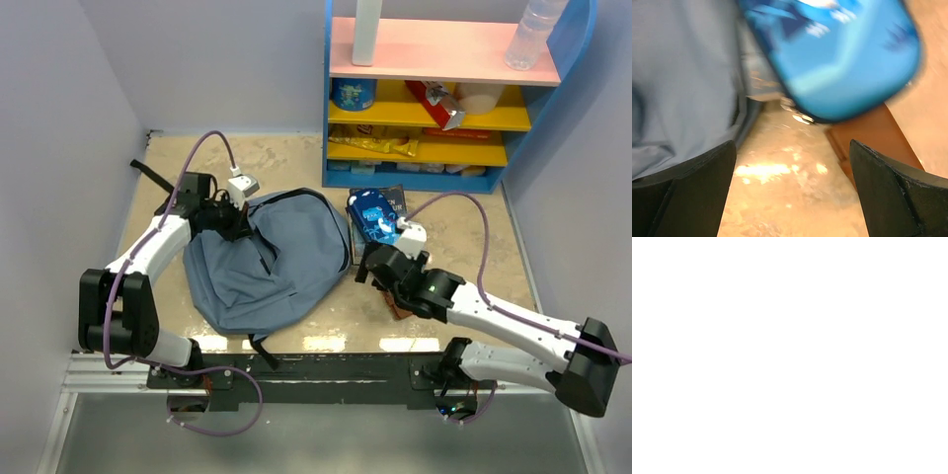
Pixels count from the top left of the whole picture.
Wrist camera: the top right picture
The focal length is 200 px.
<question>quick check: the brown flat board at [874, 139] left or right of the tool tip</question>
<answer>right</answer>
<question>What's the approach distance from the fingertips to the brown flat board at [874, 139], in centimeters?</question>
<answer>4.9 centimeters</answer>
